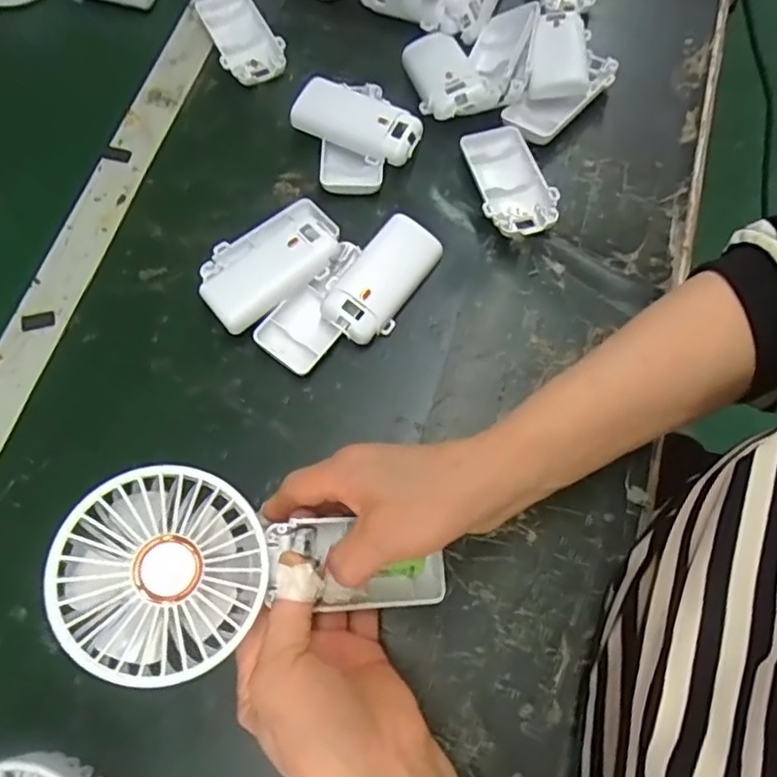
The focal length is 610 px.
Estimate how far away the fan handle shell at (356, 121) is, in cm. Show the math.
Endpoints: (297, 97), (416, 144)
True span ≈ 9.4 cm
Span in the image = √((416 - 297)² + (144 - 97)²) = 128 px
Distance from the camera = focal length · true span / span in the image = 610 · 9.4 / 128 = 44.8 cm
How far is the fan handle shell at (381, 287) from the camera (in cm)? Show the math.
Endpoints: (424, 228), (342, 332)
True span ≈ 8.8 cm
Span in the image = √((424 - 342)² + (332 - 228)²) = 132 px
Distance from the camera = focal length · true span / span in the image = 610 · 8.8 / 132 = 40.7 cm
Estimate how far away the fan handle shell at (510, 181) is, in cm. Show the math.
Endpoints: (495, 128), (532, 234)
True span ≈ 8.0 cm
Span in the image = √((532 - 495)² + (234 - 128)²) = 112 px
Distance from the camera = focal length · true span / span in the image = 610 · 8.0 / 112 = 43.6 cm
